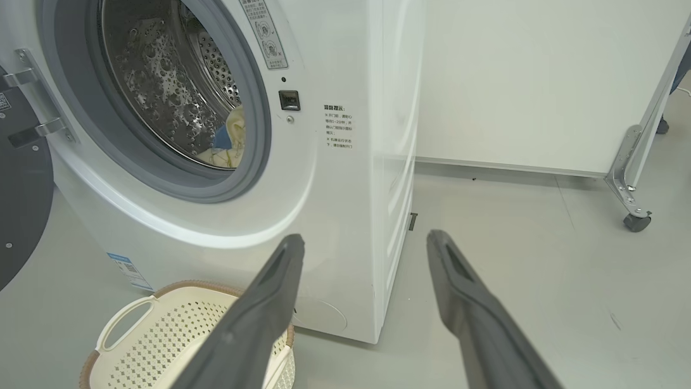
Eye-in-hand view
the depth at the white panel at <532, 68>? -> roughly 80.7 cm
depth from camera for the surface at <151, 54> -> roughly 63.7 cm
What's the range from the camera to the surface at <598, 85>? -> roughly 78.8 cm
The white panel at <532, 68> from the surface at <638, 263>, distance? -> roughly 55.9 cm
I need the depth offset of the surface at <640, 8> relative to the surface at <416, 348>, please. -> roughly 9.5 cm
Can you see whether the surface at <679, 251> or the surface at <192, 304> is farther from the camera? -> the surface at <679, 251>
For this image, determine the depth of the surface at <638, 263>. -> roughly 69.9 cm
